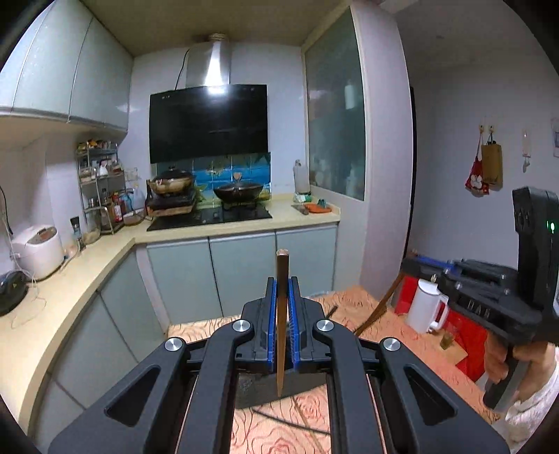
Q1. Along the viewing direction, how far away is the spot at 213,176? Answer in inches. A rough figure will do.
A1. 60 inches

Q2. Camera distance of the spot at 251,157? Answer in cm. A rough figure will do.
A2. 155 centimeters

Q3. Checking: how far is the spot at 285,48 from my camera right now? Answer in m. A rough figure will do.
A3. 1.30 meters

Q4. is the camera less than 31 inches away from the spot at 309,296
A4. Nope

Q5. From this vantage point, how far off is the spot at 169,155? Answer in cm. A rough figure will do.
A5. 128 centimeters

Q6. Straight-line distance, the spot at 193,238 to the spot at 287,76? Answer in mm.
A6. 1415 millimeters

